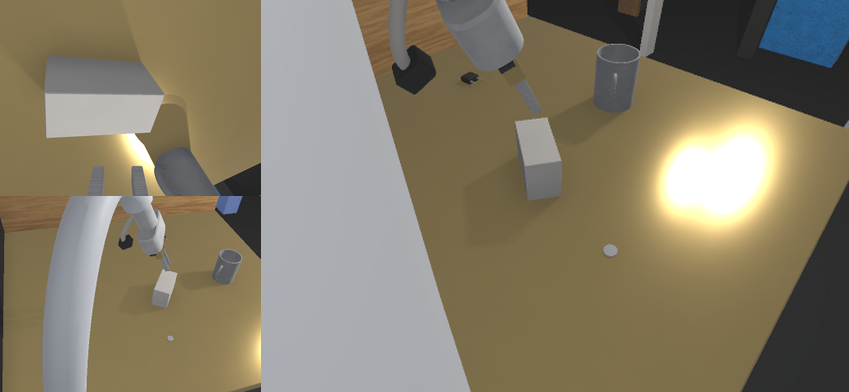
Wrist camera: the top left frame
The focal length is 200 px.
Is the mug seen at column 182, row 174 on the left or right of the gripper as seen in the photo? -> Confirmed: right.
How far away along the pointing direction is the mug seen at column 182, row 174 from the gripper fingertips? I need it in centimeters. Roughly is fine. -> Around 17 cm forward.
